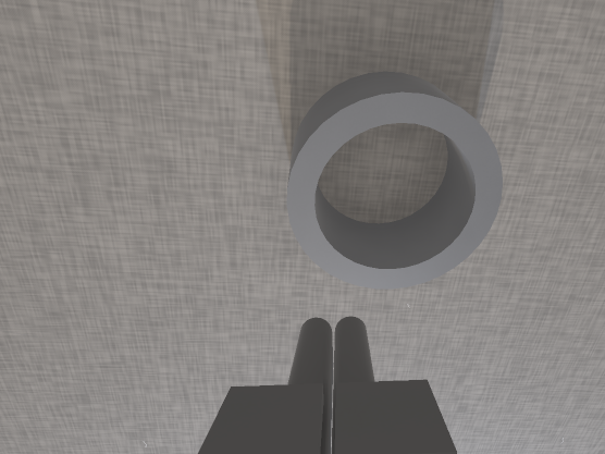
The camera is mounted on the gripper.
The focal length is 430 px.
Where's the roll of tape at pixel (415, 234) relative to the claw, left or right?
Right

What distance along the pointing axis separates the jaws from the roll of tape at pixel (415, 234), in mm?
Around 95 millimetres

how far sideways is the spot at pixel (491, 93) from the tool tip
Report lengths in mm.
Right: 83 millimetres

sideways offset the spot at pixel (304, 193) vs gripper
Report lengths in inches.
Left: 0.6 inches

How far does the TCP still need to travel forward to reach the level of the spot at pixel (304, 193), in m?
Around 0.053 metres

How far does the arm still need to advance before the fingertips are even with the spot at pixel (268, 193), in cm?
Around 10.5 centimetres

